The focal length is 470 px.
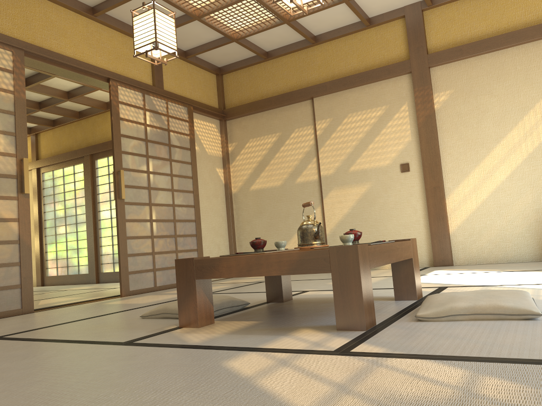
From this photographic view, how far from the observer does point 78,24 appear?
4761 mm

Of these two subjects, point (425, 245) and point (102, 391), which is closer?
point (102, 391)

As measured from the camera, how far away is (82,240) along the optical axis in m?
8.26

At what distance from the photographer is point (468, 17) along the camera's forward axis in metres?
5.11

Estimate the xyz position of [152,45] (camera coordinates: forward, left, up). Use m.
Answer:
(3.37, 0.85, 1.14)

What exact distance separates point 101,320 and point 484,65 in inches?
177

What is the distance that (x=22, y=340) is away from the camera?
96.0 inches

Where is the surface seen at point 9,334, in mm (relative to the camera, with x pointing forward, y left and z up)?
(2673, 1491, -752)

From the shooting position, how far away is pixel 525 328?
1.70 meters

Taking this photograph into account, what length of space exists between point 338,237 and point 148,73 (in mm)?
3022

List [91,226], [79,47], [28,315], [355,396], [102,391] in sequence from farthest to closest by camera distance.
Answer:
[91,226]
[79,47]
[28,315]
[102,391]
[355,396]

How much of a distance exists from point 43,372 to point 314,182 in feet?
15.3

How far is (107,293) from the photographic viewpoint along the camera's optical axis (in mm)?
5312

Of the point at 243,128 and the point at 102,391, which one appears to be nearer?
the point at 102,391

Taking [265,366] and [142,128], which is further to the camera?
[142,128]

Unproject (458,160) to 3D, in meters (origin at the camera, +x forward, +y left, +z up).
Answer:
(5.12, -2.04, 0.46)

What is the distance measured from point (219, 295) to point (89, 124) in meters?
6.23

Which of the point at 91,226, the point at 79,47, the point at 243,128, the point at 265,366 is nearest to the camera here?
the point at 265,366

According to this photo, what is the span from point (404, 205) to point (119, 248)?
317cm

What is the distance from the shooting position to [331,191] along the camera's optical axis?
19.2 feet

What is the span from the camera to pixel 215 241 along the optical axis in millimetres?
6284

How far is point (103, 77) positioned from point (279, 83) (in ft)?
7.76

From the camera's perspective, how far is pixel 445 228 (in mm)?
5087
